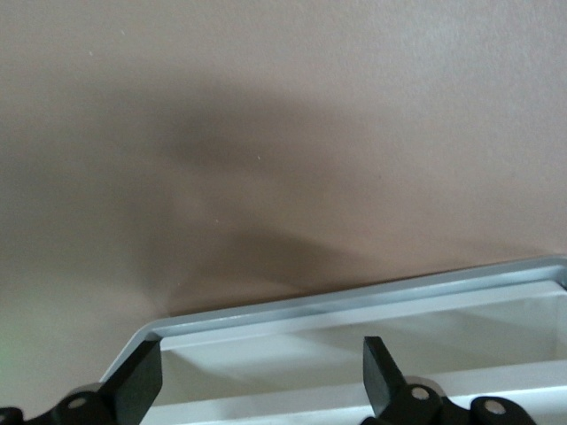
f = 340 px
distance camera to the spot at column 112, row 287:
249 mm
distance from camera to the spot at column 177, row 136:
196 mm
more distant: the spot at column 197, row 321 or the spot at column 143, row 135:
the spot at column 197, row 321
camera-to-spot at column 417, row 188 distance:
192 mm
more remote of the spot at column 376, row 413 and the spot at column 166, row 166:
the spot at column 166, row 166
the spot at column 143, row 135 to the spot at column 177, row 136 dist:
21 mm
est. distance the spot at column 112, row 287 to the spot at column 166, row 166:
108 mm
